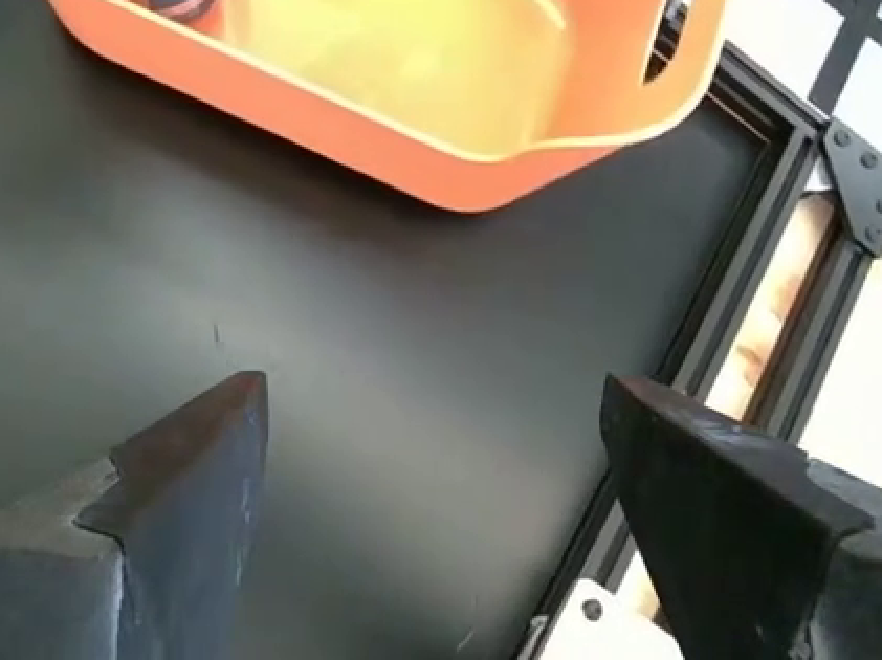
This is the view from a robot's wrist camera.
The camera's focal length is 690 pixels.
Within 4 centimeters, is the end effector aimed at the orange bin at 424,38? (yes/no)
no
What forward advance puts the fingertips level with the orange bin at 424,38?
27.7 centimeters
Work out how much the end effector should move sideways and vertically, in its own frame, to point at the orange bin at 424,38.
1.7 centimeters to the right; 5.1 centimeters up
